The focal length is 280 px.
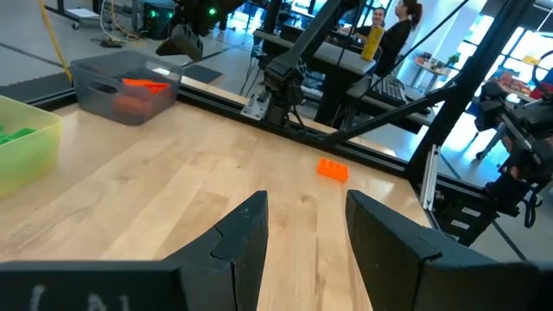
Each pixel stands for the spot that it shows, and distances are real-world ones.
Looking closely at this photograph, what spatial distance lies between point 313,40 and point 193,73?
10.020 feet

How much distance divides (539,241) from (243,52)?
4.794 metres

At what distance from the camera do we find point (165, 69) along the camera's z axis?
645 mm

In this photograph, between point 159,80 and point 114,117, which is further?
point 159,80

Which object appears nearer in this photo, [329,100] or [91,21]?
[329,100]

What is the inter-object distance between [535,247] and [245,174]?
352.2 cm

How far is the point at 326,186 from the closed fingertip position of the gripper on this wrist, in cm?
44.9

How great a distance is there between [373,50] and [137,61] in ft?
3.606

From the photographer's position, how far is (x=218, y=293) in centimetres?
5.1

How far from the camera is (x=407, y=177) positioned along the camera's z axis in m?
0.694

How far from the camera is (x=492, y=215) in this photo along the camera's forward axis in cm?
70.5

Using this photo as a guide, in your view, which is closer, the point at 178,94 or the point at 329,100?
the point at 178,94

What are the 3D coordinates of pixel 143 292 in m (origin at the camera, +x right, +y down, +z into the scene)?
(-0.018, 0.017, 0.036)

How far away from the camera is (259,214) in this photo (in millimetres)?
84

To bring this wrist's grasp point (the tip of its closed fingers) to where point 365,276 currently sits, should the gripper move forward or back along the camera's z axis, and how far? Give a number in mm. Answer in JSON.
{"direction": "back", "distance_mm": 23}

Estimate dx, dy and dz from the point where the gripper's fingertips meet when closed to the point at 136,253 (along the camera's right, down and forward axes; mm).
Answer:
(-166, 85, 194)

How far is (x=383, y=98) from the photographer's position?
1.067m

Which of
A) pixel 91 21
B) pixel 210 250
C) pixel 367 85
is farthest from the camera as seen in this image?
pixel 91 21

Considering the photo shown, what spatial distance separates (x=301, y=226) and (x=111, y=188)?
27.0cm

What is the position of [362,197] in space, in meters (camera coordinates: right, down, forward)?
(0.029, 0.014, 0.097)

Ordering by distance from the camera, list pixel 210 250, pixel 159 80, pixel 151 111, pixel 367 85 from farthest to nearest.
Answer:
pixel 367 85 > pixel 159 80 > pixel 151 111 > pixel 210 250

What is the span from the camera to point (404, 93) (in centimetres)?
121.7

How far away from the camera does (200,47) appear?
0.475m

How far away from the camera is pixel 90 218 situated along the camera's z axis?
323mm

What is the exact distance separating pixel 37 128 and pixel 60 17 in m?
4.722

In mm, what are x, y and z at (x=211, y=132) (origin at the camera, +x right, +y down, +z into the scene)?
(-142, -54, 589)

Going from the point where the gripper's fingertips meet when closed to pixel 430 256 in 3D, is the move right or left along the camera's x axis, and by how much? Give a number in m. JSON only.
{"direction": "right", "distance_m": 0.022}
